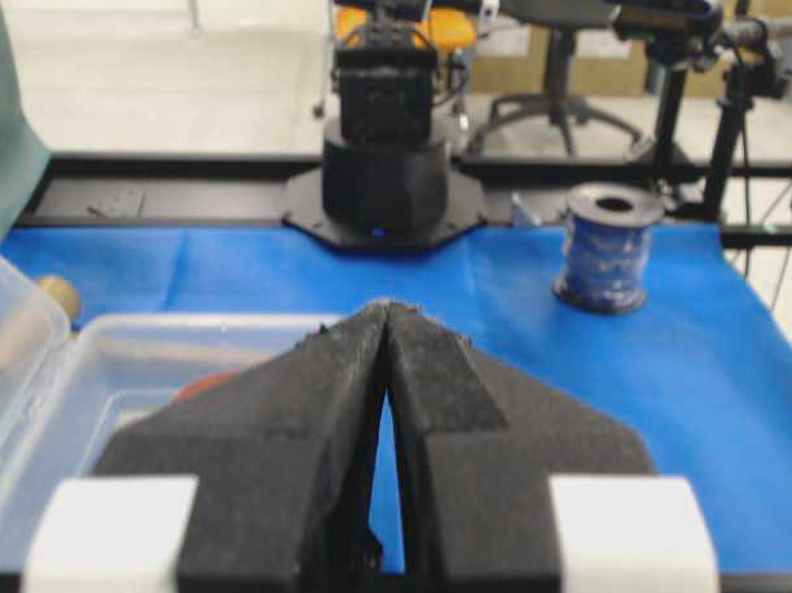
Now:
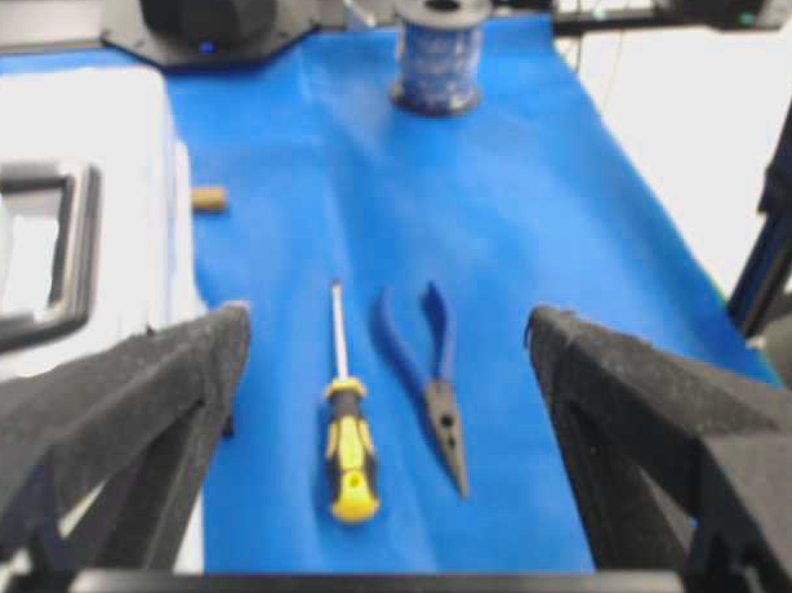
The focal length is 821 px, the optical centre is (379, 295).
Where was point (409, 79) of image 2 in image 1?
[574, 274]
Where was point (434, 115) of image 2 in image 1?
[597, 311]
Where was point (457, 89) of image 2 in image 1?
[623, 287]
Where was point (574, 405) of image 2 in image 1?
on the gripper
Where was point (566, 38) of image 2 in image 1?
[732, 250]
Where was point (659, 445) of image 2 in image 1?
on the gripper
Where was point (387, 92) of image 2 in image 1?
[550, 286]
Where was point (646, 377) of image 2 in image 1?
on the gripper
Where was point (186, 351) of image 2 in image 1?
moved
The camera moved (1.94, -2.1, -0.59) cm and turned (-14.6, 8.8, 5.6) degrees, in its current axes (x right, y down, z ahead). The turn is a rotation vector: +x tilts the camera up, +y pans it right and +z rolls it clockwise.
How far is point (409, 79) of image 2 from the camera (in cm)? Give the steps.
Same point in image 1: (574, 274)
Lens distortion: small
With the camera's turn undone = (574, 274) rotated by (14.6, -8.8, -5.6) degrees = (436, 48)
Shift in y = 48 - 79 = -31 px
Pixels from centre = 48 - 295 = -247 px
Depth = (focal length · move down - pixels from centre · move ahead) / shift = (821 · (-2.1) - (-247) · (-0.59)) / (-31) = (-1724.1 - 145.73) / (-31) = -1869.83 / (-31) = 60.3 cm
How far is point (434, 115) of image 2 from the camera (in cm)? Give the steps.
Same point in image 1: (597, 311)
Lens distortion: small
With the camera's turn undone = (597, 311) rotated by (14.6, -8.8, -5.6) degrees = (461, 85)
Shift in y = 85 - 115 = -30 px
Pixels from centre = 85 - 295 = -210 px
Depth = (focal length · move down - pixels from centre · move ahead) / shift = (821 · (-2.1) - (-210) · (-0.59)) / (-30) = (-1724.1 - 123.9) / (-30) = -1848 / (-30) = 61.6 cm
